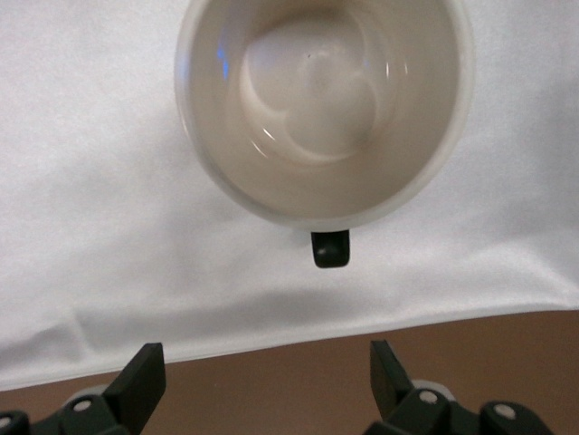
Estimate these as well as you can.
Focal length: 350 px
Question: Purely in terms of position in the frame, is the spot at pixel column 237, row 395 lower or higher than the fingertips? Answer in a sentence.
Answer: In the frame, the spot at pixel column 237, row 395 appears lower than the fingertips.

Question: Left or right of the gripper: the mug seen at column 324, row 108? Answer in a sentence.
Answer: The mug seen at column 324, row 108 is positioned to the gripper's right.

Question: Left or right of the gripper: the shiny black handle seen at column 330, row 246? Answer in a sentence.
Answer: The shiny black handle seen at column 330, row 246 is positioned to the gripper's right.

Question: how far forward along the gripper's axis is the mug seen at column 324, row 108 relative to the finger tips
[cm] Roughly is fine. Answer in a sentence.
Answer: For the fingertips to be even with the mug seen at column 324, row 108, the arm must advance 4 centimetres.

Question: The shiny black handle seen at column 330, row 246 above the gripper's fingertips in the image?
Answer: Yes.

